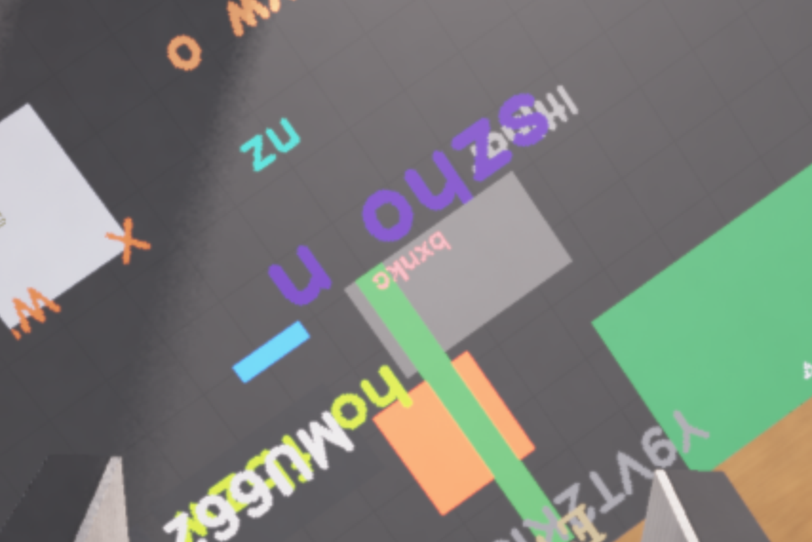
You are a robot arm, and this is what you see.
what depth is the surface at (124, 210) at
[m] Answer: 0.284
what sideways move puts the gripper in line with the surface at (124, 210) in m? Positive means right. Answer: -0.088
